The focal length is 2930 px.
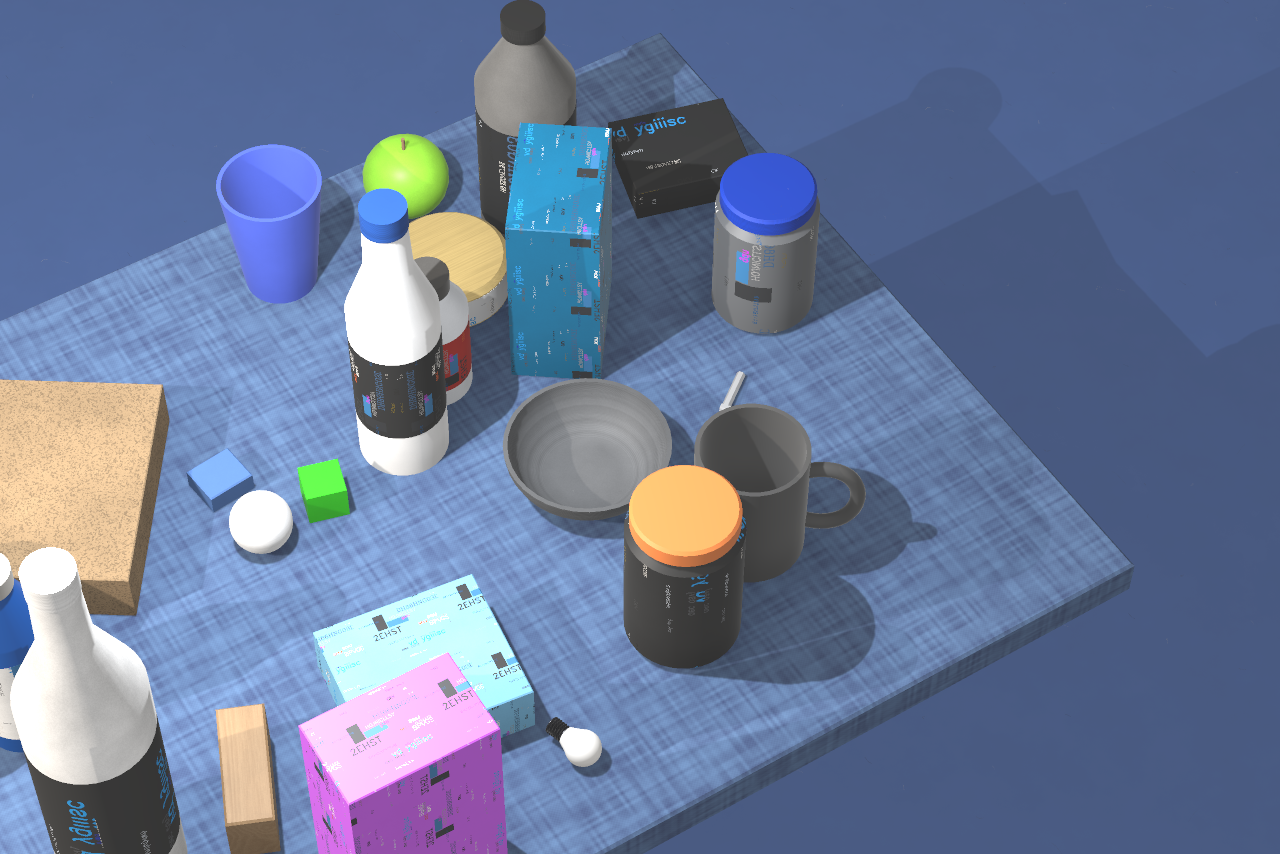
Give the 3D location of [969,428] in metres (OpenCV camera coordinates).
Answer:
(0.221, 0.001, 1.968)

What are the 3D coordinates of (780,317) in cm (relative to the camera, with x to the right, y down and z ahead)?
(9.6, -7.5, 200.0)

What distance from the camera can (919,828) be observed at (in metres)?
2.48

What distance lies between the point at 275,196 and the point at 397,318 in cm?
24.1

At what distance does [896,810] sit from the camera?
8.187 ft

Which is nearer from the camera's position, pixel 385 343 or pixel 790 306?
pixel 385 343

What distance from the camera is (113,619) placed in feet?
6.13

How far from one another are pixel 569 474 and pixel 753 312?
17.5 centimetres

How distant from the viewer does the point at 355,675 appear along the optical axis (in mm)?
1797

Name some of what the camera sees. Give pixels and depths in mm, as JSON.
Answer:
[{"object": "cube", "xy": [323, 490], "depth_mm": 1899}, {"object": "jar", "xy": [684, 566], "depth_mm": 1759}]

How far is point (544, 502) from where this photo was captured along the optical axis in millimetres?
1884

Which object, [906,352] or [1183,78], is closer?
[906,352]

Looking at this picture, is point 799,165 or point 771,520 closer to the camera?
point 771,520

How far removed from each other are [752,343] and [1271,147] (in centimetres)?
114.0

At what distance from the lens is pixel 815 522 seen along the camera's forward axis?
188.8cm

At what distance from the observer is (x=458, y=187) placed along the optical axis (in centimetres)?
210.0

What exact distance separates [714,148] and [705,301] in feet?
0.41

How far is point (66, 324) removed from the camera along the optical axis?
79.50 inches
